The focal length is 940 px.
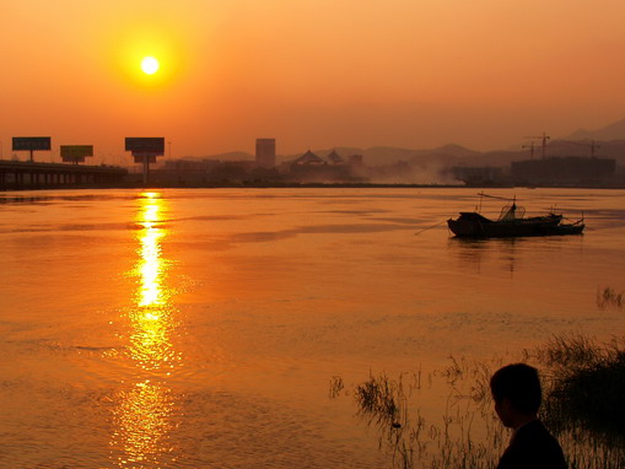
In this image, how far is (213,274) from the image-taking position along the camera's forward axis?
3887 cm

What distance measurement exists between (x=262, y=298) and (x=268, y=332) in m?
6.62

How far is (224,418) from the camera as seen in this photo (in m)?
15.4

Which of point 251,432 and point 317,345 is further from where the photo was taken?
point 317,345

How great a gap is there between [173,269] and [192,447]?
2790cm

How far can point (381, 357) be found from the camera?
69.3ft

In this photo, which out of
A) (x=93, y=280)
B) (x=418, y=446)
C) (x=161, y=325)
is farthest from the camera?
(x=93, y=280)

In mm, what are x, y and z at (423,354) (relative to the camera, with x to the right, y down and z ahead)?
(2507, 2753, 21687)

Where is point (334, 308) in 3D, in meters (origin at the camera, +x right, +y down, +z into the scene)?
(0.66, 2.30, 29.01)

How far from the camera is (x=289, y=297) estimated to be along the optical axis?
31329 millimetres

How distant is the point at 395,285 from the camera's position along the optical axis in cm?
3588

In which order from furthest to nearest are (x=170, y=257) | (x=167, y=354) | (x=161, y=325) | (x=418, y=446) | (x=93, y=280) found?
(x=170, y=257) > (x=93, y=280) > (x=161, y=325) > (x=167, y=354) > (x=418, y=446)

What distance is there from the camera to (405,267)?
43.5 metres

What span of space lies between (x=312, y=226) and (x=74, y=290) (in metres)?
44.8

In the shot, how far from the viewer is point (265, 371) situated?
761 inches

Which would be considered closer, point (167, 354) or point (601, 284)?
point (167, 354)

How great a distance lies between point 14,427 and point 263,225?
212 feet

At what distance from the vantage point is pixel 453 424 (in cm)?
1547

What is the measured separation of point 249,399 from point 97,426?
10.4ft

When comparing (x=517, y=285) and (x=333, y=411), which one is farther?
(x=517, y=285)

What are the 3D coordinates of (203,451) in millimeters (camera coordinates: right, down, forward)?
(-1585, 3158, 13413)

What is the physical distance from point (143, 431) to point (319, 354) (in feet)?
24.5

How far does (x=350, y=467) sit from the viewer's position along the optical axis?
12916 mm
